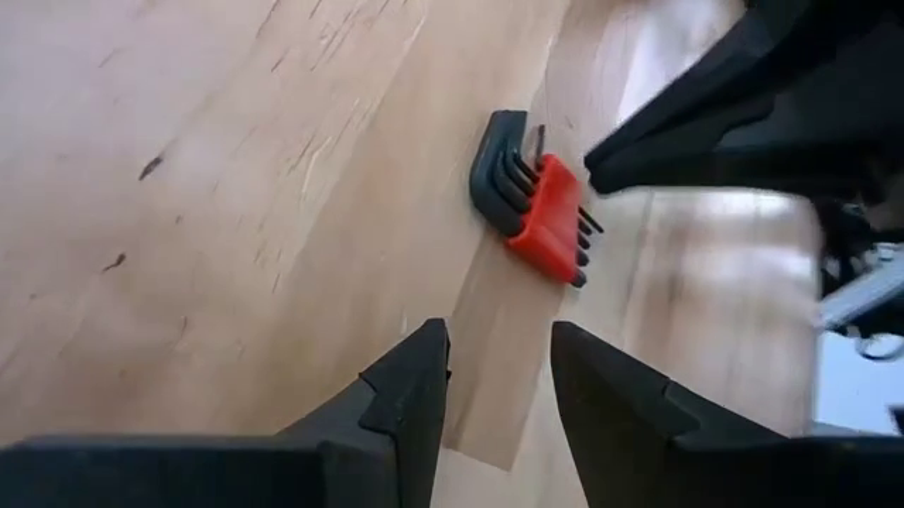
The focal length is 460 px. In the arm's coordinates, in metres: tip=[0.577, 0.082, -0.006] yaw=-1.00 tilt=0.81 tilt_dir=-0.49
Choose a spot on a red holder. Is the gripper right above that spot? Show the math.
Red holder: pixel (534, 202)
Where the gripper would land: (440, 328)
Gap right in the picture ≈ 0.033 m
Gap up in the picture ≈ 0.036 m
Picture right, in the arm's axes = (cos(yaw), sin(yaw)) = (cos(-1.00), sin(-1.00)) = (0.540, -0.841)
Picture up, in the arm's axes = (-sin(yaw), cos(yaw)) = (0.841, 0.540)
Move = gap right × picture right + gap up × picture up = 0.033 × (0.540, -0.841) + 0.036 × (0.841, 0.540) = (0.048, -0.008) m
Goal = tip + move = (0.577, 0.082) + (0.048, -0.008) = (0.625, 0.074) m
Distance to move = √(0.048² + (-0.008)²) = 0.049 m
Lined up (within 0.02 m)? 0.049 ≥ 0.02, so no
